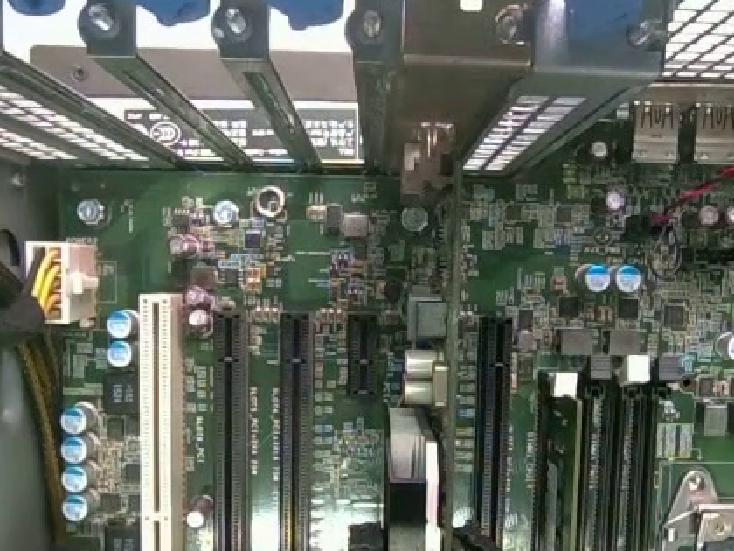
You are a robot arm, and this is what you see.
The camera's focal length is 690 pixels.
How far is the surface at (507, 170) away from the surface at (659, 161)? 4.4 centimeters
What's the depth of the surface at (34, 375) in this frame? 20.7 centimeters
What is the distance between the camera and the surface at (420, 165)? 18.0 centimeters
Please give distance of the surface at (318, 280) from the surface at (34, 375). 9.0 centimeters
